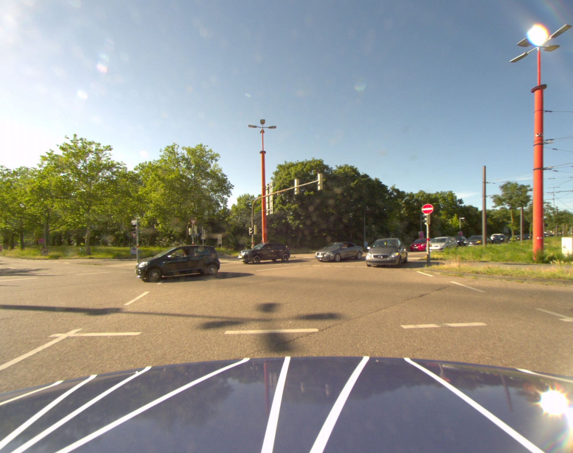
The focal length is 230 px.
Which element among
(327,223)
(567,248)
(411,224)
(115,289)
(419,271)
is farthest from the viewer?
(411,224)

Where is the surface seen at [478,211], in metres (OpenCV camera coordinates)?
(65.25, -4.92, 78.58)

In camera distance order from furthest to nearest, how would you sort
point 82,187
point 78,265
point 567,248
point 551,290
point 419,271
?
1. point 82,187
2. point 78,265
3. point 567,248
4. point 419,271
5. point 551,290

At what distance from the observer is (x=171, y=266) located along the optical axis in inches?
383

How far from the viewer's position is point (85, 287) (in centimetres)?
920

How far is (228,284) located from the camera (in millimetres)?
8897

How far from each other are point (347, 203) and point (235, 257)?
1899cm

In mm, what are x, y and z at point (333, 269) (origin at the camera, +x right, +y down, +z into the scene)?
(2541, 2355, 12445)

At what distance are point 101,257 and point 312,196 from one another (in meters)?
26.1

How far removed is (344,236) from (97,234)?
84.8 metres

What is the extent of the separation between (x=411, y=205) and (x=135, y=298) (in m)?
61.3

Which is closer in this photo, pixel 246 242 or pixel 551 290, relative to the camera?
pixel 551 290

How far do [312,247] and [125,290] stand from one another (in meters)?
26.0

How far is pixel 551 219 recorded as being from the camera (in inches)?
1912

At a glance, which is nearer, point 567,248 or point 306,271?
point 306,271

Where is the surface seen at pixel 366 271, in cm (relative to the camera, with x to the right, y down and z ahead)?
(414, 232, 1178)

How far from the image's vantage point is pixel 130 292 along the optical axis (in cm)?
796

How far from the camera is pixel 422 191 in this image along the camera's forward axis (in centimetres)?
5113

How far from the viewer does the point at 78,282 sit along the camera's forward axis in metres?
10.5

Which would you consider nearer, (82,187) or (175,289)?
(175,289)

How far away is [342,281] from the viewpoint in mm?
8891

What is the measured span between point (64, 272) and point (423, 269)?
68.3ft

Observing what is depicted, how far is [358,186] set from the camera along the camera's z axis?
108 ft
